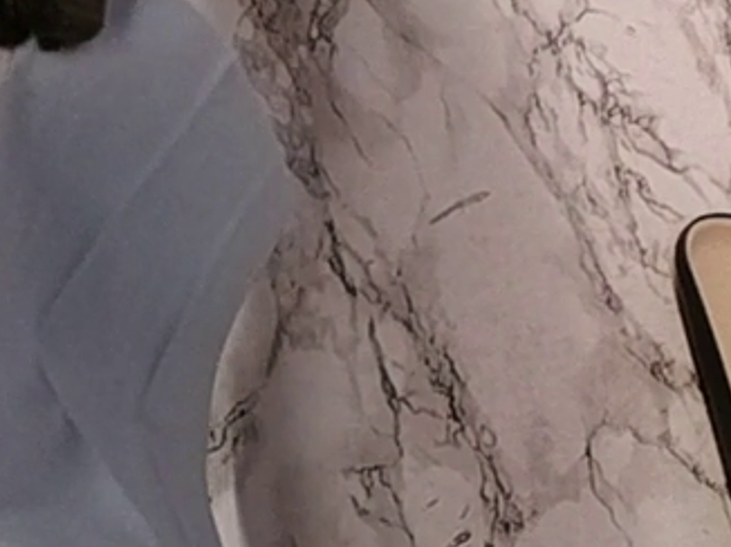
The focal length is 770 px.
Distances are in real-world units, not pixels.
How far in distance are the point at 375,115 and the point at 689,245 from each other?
13.1 cm

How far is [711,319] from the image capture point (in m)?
0.26

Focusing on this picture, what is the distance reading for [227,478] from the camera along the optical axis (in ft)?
0.76

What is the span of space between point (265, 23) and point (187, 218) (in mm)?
227

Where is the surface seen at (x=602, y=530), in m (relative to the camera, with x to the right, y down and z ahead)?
(0.082, 0.085, 0.246)

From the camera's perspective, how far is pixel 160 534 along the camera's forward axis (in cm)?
9.8

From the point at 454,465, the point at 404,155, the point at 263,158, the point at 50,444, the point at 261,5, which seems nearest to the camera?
the point at 50,444

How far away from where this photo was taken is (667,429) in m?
0.27

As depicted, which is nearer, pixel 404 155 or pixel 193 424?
pixel 193 424

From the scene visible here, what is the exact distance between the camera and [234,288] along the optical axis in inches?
4.62

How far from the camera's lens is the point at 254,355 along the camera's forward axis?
0.25 m

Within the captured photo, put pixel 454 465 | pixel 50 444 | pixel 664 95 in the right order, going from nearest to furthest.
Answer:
pixel 50 444 < pixel 454 465 < pixel 664 95

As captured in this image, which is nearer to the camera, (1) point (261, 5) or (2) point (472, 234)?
(2) point (472, 234)

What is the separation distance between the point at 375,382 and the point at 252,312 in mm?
47

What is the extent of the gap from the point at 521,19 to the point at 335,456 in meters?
0.22

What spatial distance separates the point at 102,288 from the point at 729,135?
0.33m

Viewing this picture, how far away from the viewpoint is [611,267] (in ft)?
0.96

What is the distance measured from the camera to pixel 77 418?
100mm

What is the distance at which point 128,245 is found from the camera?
0.360 ft

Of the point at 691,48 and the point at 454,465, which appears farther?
the point at 691,48

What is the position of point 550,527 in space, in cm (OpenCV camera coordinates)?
(6.3, 8.3, 24.3)

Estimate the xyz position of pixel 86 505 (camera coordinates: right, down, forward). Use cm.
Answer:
(-3.7, 3.1, 9.6)

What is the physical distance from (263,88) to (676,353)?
190 millimetres
